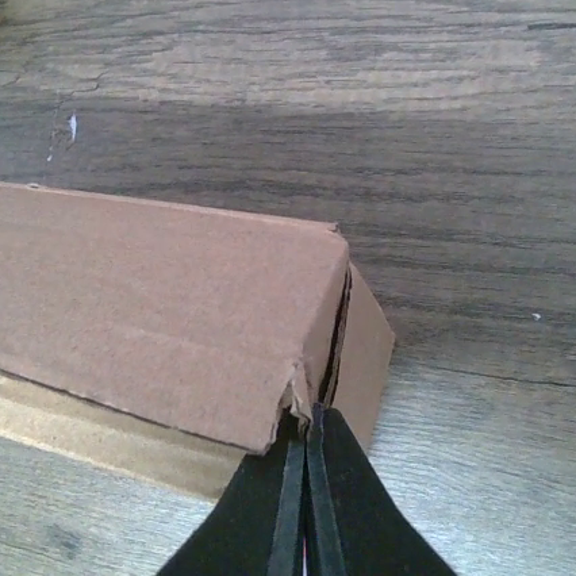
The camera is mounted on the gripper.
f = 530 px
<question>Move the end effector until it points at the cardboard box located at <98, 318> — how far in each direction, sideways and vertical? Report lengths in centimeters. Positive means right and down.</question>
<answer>[-3.6, -2.2]</answer>
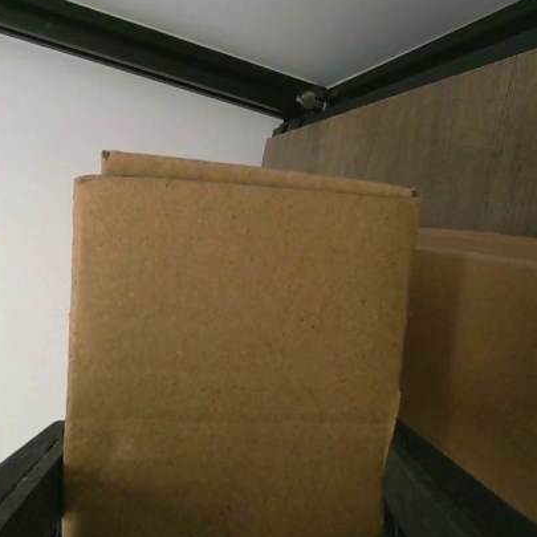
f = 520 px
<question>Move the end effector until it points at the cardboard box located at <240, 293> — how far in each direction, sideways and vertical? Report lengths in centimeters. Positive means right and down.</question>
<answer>[+0.2, -3.7]</answer>
